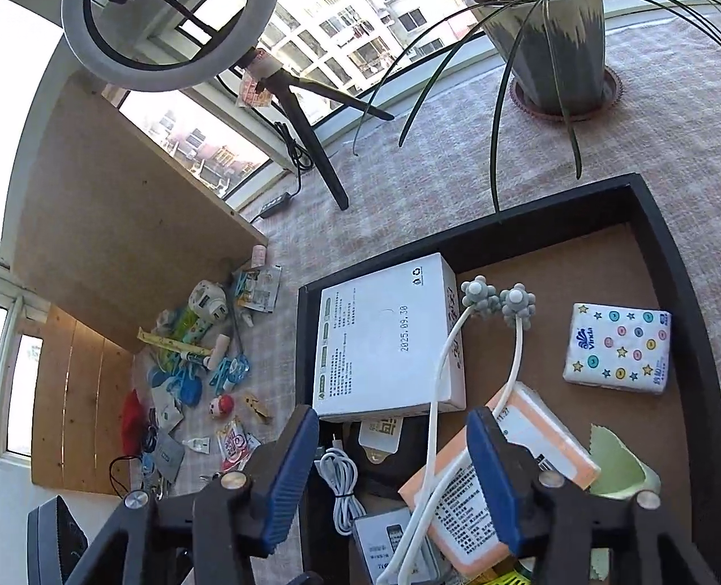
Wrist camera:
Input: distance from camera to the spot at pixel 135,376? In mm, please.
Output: 715 mm.
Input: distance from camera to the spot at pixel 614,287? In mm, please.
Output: 214 mm.
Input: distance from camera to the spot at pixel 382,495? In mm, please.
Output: 257 mm.
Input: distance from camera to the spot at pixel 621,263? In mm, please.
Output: 216 mm.
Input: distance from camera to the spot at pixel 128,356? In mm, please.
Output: 750 mm.
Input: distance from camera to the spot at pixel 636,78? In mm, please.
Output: 248 mm.
